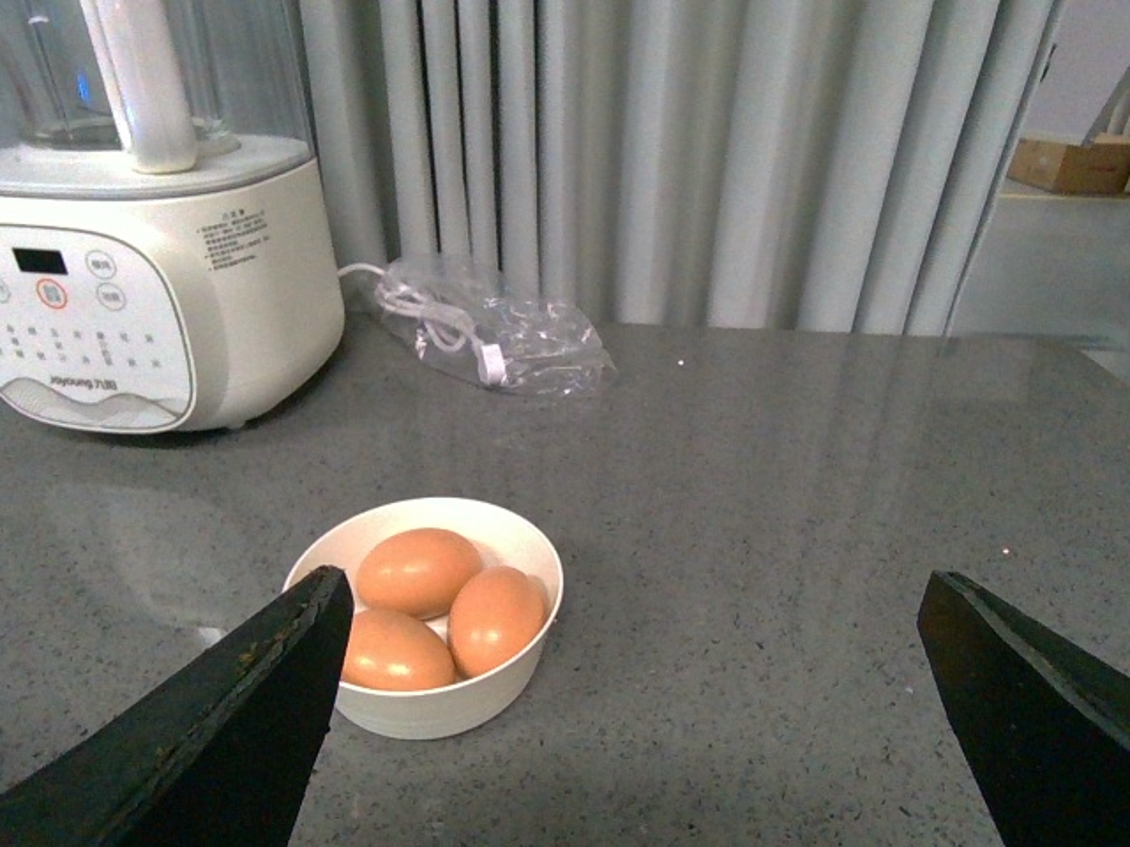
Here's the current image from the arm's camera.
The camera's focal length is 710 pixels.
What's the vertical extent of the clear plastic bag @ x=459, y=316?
5.5 cm.
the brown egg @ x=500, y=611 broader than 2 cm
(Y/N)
Y.
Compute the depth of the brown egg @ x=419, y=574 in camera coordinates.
31.6 cm.
